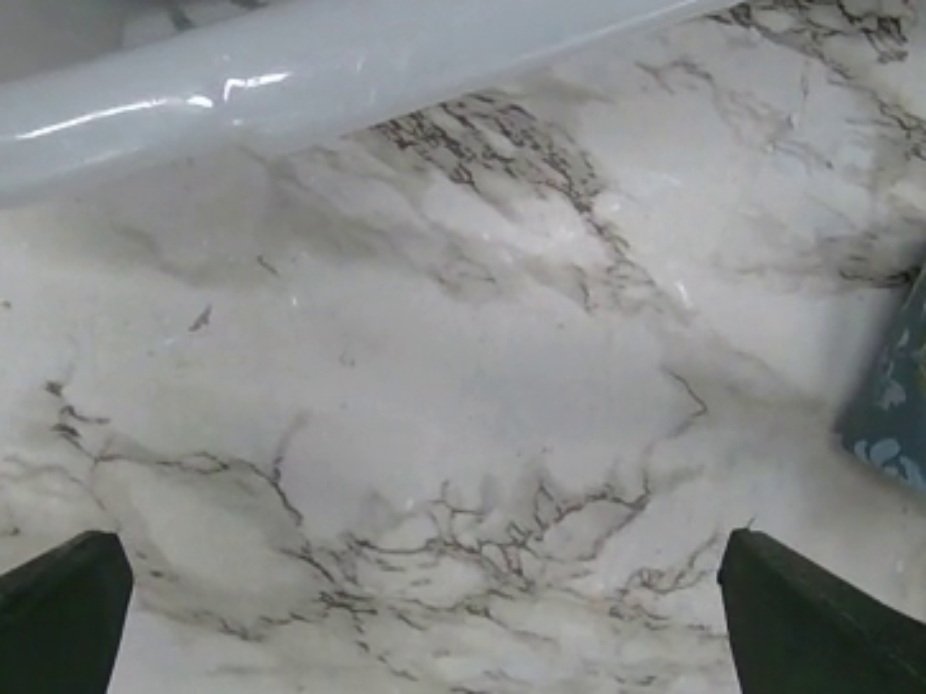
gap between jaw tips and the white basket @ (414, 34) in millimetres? About 72 millimeters from the white basket @ (414, 34).
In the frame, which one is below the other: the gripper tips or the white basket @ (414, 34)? In the frame, the gripper tips are below the white basket @ (414, 34).
